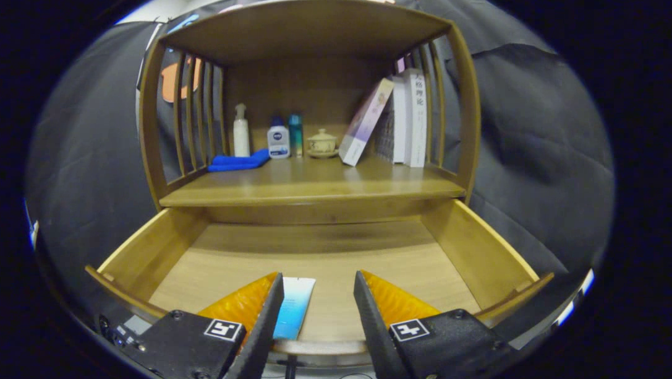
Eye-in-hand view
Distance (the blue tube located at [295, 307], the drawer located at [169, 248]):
0.242 m
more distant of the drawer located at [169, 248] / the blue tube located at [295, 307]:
the drawer
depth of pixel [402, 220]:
0.407 m
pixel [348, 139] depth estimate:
0.460 m
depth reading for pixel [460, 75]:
0.235 m
